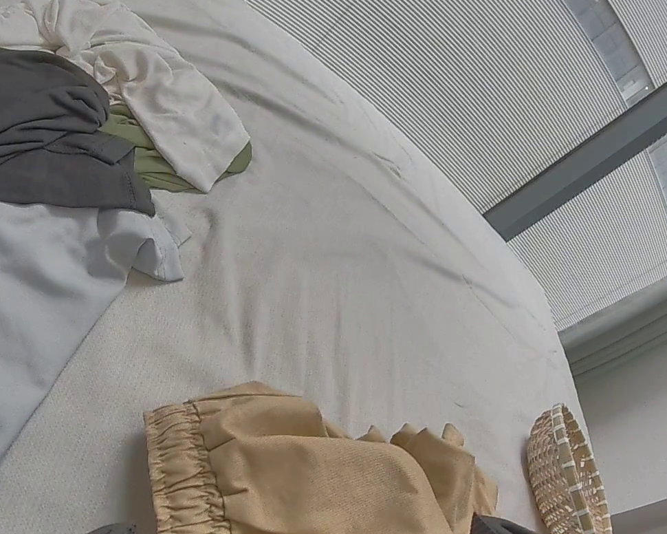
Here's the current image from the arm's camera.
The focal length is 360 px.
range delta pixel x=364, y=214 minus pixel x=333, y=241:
104mm
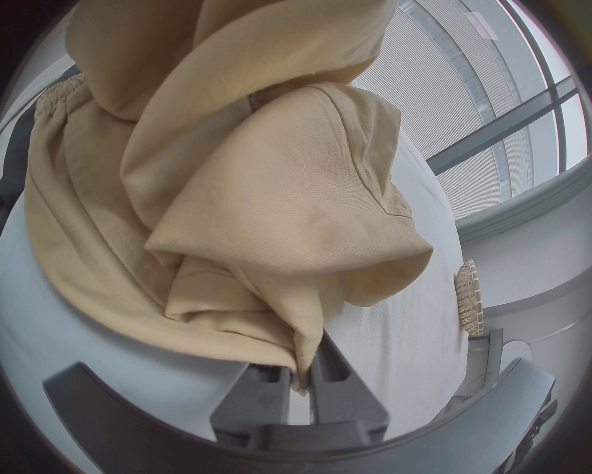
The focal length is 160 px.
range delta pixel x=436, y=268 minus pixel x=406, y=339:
130mm
